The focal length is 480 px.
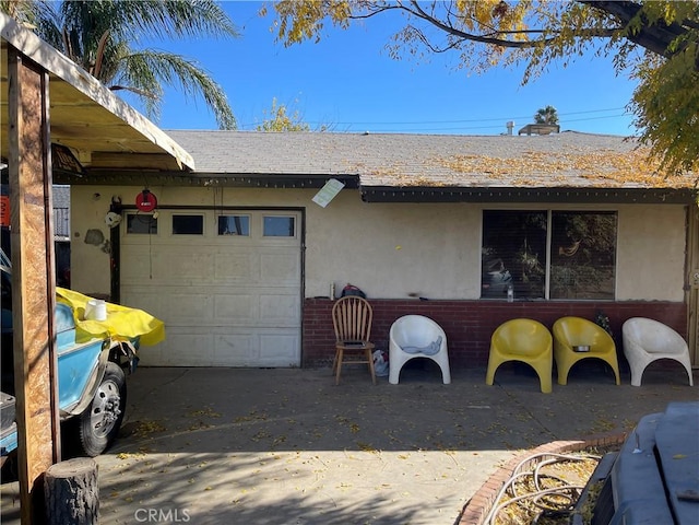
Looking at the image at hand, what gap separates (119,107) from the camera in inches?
162

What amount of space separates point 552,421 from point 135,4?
1172cm

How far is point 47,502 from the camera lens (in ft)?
9.71

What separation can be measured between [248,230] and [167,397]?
257 centimetres

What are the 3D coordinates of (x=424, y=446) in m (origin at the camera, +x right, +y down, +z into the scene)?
(0.68, 1.68, 4.41)

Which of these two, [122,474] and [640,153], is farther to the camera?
[640,153]

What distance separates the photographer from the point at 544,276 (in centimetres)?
711

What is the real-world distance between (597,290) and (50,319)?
687cm

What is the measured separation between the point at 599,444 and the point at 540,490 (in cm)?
122

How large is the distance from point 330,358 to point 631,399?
3848 millimetres

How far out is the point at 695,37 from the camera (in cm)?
329

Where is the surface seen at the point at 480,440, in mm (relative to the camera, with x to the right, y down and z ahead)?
(1231, 1673, 4562)

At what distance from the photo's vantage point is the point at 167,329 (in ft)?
23.3

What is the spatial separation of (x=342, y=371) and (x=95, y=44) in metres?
9.82

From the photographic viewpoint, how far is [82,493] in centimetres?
297

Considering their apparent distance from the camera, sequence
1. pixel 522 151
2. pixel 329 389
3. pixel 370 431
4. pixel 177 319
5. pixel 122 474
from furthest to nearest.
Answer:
pixel 522 151
pixel 177 319
pixel 329 389
pixel 370 431
pixel 122 474

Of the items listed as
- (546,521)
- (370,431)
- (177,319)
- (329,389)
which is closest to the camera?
(546,521)

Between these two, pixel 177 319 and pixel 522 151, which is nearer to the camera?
pixel 177 319

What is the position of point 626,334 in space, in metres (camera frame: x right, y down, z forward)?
(3.76, 0.97, 6.58)

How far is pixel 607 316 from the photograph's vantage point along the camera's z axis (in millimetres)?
6984

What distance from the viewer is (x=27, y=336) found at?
296 centimetres

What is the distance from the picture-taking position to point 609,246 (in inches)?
280

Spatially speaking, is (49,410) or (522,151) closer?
(49,410)
